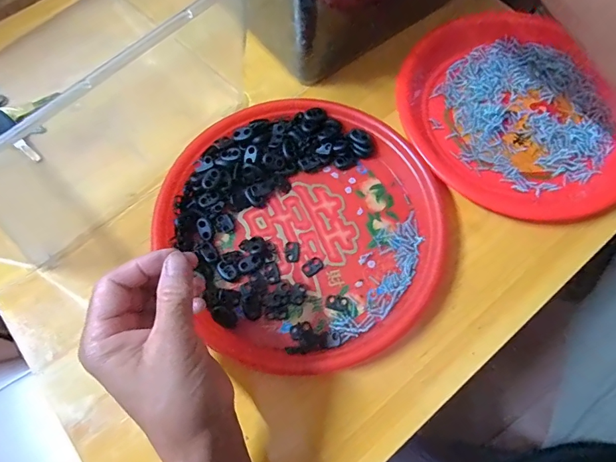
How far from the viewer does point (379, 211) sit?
361 mm

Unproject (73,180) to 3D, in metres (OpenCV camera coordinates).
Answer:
(-0.212, -0.045, 0.358)

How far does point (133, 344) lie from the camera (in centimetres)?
21.2

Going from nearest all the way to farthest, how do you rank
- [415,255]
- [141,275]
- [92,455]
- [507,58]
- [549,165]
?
1. [141,275]
2. [92,455]
3. [415,255]
4. [549,165]
5. [507,58]

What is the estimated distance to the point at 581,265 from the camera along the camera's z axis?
0.355 meters

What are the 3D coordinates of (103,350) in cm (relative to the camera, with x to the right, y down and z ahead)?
(-10.8, 6.3, 20.9)

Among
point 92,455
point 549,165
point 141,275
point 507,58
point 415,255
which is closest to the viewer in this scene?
point 141,275

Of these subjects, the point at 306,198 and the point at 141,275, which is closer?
the point at 141,275

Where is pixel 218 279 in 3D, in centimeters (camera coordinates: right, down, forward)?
(-7.5, 4.0, 33.1)

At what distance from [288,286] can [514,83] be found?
0.309m

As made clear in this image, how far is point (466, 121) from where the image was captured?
395mm

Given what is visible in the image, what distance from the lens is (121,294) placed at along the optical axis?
0.749ft

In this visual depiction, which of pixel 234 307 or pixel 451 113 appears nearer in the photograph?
pixel 234 307

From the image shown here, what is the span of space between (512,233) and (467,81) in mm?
165

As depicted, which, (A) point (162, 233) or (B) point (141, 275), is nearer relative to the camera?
(B) point (141, 275)

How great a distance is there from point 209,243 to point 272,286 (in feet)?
0.214

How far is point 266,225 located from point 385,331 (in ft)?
0.445

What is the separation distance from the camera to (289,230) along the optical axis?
13.94 inches

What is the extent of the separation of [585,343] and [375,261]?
0.305m

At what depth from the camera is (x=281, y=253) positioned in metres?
0.344

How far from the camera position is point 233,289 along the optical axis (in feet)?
1.082

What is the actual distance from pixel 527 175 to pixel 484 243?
0.081 metres

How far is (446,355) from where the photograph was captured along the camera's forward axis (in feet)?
1.072
